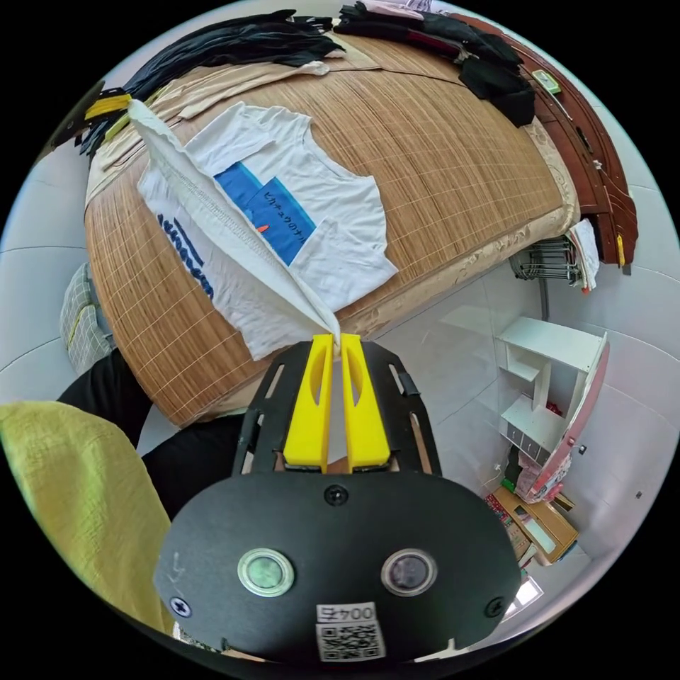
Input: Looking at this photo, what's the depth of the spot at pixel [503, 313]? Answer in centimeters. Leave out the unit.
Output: 152.8
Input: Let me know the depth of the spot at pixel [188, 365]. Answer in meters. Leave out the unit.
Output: 0.494
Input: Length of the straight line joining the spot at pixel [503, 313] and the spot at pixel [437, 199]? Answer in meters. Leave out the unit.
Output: 1.642
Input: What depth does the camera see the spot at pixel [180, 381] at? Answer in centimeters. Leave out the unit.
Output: 49.1
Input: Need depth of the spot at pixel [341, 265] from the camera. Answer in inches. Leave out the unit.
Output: 19.4
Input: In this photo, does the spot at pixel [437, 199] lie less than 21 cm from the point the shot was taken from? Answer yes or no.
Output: no
